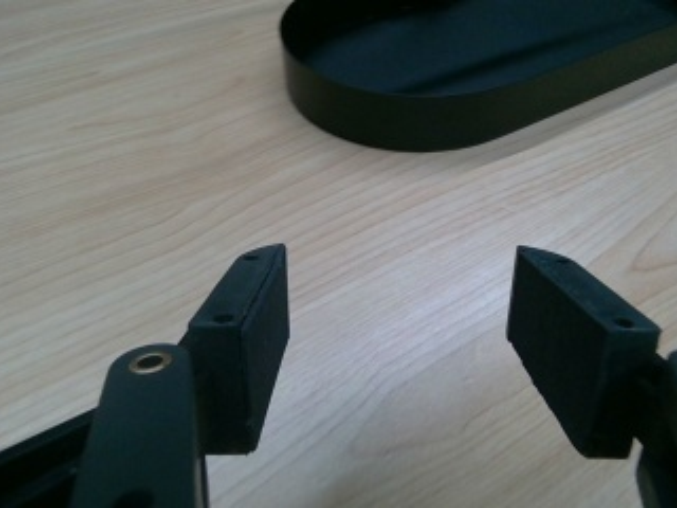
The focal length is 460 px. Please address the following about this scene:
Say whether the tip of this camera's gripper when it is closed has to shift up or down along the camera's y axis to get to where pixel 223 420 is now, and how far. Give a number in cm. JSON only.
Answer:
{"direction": "down", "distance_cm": 2.1}

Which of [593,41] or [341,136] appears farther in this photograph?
[593,41]

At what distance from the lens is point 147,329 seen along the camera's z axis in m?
0.17

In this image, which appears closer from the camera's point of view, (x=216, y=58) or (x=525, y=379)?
(x=525, y=379)

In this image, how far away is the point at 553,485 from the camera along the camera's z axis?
126 mm

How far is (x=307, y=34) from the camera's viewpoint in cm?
28.4

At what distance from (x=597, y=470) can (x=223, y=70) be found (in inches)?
10.97

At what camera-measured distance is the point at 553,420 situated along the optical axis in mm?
138

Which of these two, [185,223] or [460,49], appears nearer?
[185,223]

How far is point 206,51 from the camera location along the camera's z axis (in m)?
0.30

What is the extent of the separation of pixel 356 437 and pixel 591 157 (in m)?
0.17

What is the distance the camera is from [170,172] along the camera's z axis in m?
0.23

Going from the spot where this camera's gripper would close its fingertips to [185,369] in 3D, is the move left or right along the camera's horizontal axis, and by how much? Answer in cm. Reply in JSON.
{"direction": "left", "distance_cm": 3.6}

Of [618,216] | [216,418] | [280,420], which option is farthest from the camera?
[618,216]

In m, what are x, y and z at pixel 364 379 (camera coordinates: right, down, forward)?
(0.009, 0.041, 0.150)

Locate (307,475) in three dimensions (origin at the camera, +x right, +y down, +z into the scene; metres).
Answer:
(-0.009, 0.064, 0.132)

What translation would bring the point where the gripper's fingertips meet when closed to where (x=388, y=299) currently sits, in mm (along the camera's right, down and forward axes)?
(4, 10, 58)

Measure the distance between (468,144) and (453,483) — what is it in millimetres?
157

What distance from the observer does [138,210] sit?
20.8 cm

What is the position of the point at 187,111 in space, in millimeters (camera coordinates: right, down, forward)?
(-85, -80, 259)

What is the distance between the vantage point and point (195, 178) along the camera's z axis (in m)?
0.22

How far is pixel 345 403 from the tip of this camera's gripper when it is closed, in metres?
0.05

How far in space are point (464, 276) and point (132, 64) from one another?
254 millimetres

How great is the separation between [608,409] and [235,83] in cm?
26.3

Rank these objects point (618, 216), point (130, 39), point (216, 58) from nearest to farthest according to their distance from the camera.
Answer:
point (618, 216) → point (216, 58) → point (130, 39)

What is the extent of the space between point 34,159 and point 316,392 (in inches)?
7.63

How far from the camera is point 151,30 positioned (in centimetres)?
32.8
